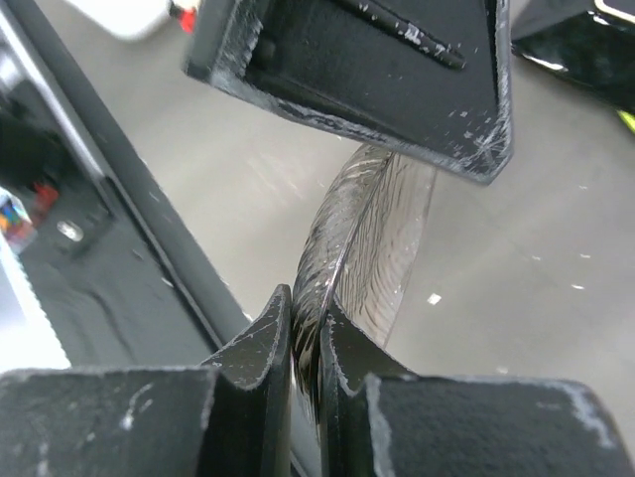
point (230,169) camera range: 32.4 centimeters
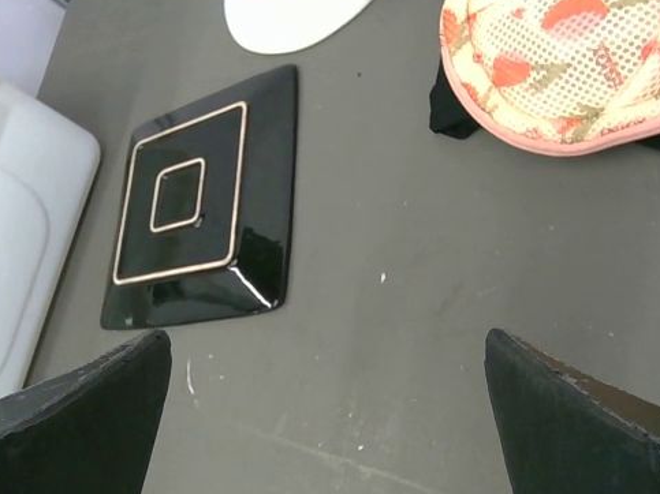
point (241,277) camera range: 39.8 centimeters
